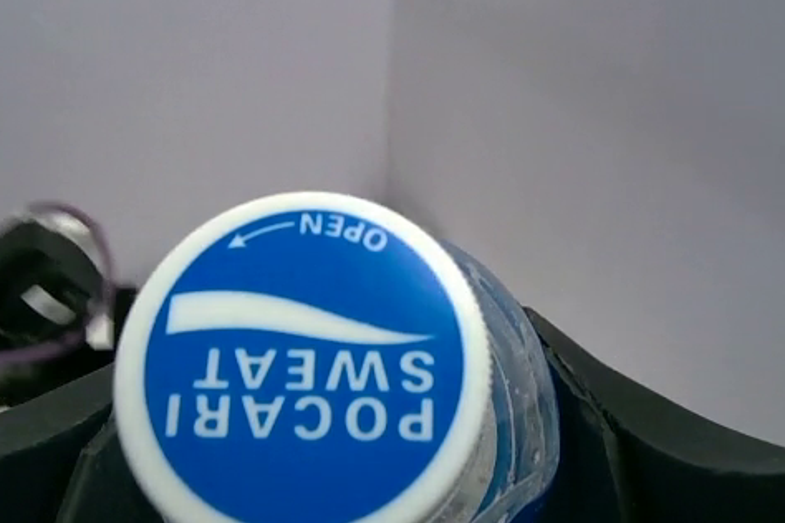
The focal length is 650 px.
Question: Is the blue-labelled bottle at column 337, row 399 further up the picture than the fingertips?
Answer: no

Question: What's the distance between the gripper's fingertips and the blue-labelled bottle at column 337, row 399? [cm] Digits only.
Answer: 8.0

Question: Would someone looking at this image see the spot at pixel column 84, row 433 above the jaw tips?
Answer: no

